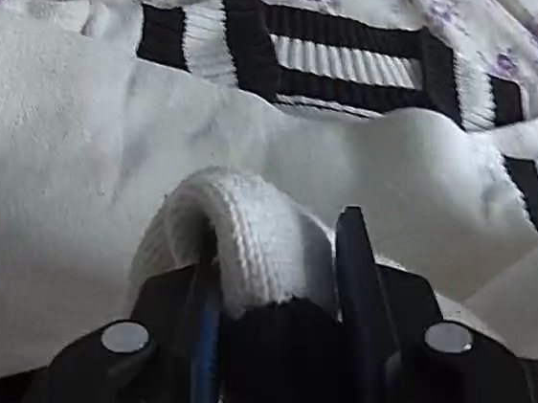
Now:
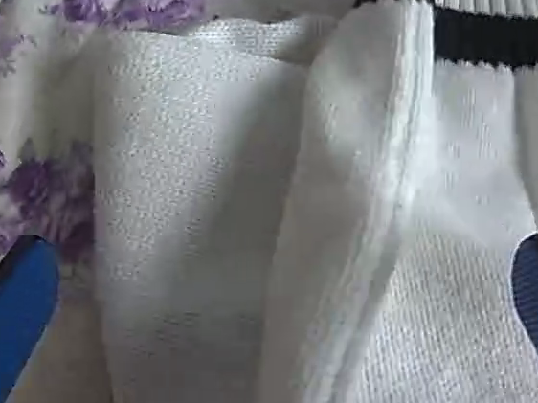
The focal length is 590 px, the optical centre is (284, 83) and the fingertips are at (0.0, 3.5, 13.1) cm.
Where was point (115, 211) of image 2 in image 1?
out of view
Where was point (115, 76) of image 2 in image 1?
out of view
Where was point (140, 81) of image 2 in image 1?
out of view
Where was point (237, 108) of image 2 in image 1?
[28, 59]
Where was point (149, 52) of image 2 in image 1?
out of view
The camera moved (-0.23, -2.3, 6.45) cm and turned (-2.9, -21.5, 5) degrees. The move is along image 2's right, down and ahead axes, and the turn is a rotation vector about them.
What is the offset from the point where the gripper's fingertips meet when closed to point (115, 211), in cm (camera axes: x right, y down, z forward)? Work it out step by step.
In image 1: out of view, so can't triangulate
Estimated depth: about 14.5 cm
Right of the camera: about -4.4 cm
Down from the camera: about 3.3 cm
Offset = (right, down, depth) - fingertips = (-4.4, 3.3, 14.5) - (0.0, 3.5, 13.1) = (-4.4, -0.2, 1.4) cm
Between the fingers? maybe
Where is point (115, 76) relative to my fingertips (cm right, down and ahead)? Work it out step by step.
In image 1: out of view, so can't triangulate
Estimated depth: about 16.6 cm
Right of the camera = (x - centre x) * depth / focal length = (115 - 284) * 16.6 / 590 = -4.8 cm
Down from the camera = (y - centre y) * depth / focal length = (76 - 83) * 16.6 / 590 = -0.2 cm
Offset = (right, down, depth) - fingertips = (-4.8, -0.2, 16.6) - (0.0, 3.5, 13.1) = (-4.8, -3.7, 3.5) cm
Between the fingers? no
